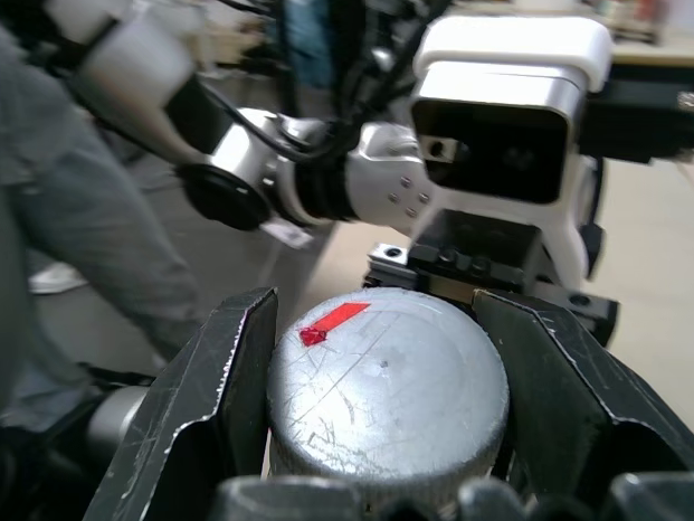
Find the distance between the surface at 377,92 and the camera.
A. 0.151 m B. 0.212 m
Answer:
B. 0.212 m
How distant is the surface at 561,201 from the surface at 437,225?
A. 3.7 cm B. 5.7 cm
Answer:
A. 3.7 cm
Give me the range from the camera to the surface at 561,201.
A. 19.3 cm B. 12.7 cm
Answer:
B. 12.7 cm
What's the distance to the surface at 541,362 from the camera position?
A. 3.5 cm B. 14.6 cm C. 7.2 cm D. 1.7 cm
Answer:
C. 7.2 cm
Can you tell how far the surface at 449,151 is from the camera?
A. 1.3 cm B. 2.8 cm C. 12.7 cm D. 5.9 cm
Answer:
C. 12.7 cm
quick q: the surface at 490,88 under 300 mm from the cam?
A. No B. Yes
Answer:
B. Yes
